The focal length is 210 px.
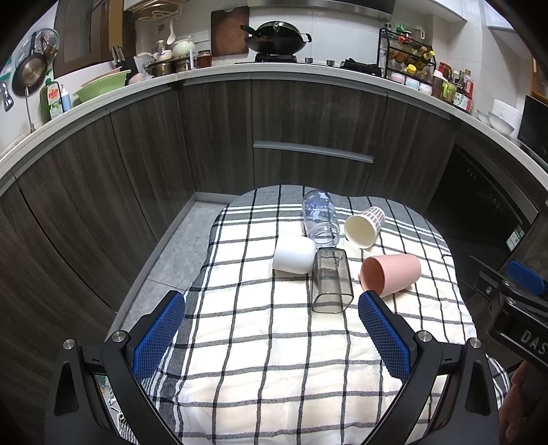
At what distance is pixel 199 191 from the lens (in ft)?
4.050

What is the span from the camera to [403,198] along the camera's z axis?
0.982 m

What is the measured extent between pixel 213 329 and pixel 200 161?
39.47 inches

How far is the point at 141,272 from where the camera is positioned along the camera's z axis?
0.810 metres

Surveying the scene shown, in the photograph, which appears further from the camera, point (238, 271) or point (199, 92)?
point (199, 92)

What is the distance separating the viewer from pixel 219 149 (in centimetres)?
101.2

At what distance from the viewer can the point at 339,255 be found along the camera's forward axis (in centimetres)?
32.9

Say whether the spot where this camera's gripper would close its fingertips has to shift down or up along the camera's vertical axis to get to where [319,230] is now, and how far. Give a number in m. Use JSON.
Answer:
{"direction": "up", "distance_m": 0.036}

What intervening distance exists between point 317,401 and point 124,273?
82.0cm

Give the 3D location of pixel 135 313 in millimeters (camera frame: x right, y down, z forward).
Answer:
(-611, 368, 749)

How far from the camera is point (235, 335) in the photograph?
286mm

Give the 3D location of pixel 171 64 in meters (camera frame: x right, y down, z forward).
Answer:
(-0.691, -1.154, 0.978)

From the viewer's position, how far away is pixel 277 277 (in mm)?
365

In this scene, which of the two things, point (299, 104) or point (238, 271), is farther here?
point (299, 104)

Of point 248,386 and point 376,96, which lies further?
point 376,96

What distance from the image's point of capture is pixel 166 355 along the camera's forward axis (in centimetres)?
24.9

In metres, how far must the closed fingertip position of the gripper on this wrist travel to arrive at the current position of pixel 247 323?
0.206

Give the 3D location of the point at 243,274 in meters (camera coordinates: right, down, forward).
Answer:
(-0.050, 0.077, 0.368)

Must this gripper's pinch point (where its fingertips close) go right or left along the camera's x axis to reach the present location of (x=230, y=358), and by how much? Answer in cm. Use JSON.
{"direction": "left", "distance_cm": 5.9}

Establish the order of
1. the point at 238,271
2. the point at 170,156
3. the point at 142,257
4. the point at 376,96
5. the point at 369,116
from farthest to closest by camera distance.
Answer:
the point at 170,156
the point at 142,257
the point at 369,116
the point at 376,96
the point at 238,271

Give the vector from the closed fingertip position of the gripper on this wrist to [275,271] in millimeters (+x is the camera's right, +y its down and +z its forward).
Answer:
(7, 38, 242)

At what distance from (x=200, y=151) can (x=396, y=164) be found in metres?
1.015

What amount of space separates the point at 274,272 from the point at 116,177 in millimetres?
662

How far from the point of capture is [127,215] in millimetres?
682

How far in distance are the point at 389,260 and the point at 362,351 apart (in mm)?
153

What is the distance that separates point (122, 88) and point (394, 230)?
949 mm

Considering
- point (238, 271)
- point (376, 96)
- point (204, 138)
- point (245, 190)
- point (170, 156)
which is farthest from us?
point (245, 190)
